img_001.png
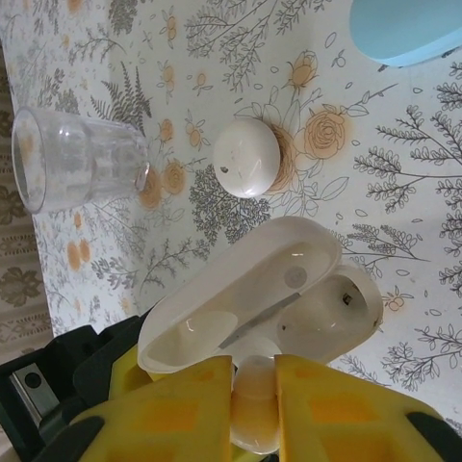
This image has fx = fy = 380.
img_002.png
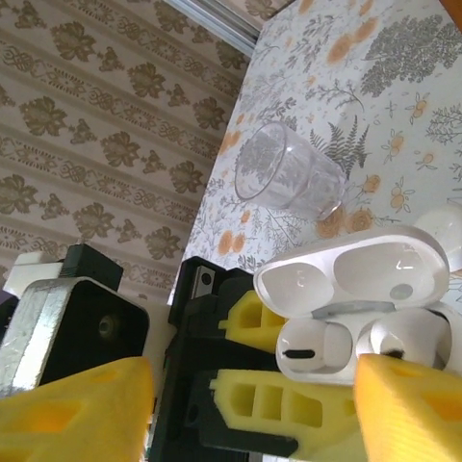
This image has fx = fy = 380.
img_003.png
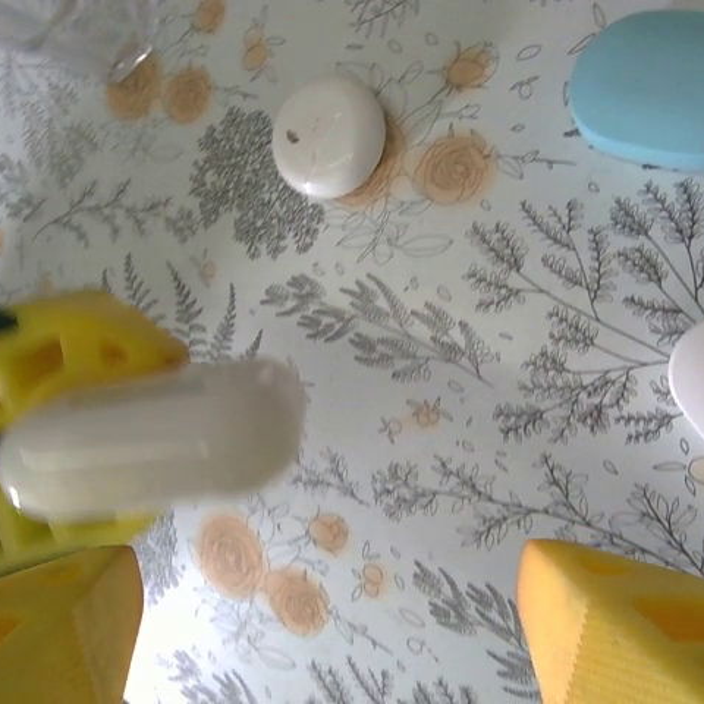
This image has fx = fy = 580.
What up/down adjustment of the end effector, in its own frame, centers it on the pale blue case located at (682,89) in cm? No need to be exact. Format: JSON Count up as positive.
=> {"up_cm": 7}
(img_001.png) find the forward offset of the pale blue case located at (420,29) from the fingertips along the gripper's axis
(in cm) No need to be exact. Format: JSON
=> {"result_cm": 9}
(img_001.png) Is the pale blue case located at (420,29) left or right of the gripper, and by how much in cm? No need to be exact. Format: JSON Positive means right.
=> {"right_cm": 7}
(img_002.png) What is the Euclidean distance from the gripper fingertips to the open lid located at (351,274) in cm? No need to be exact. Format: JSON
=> {"result_cm": 4}
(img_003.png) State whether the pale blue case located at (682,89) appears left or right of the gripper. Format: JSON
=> {"result": "right"}
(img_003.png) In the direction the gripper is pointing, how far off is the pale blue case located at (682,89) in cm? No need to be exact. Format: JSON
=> {"result_cm": 11}
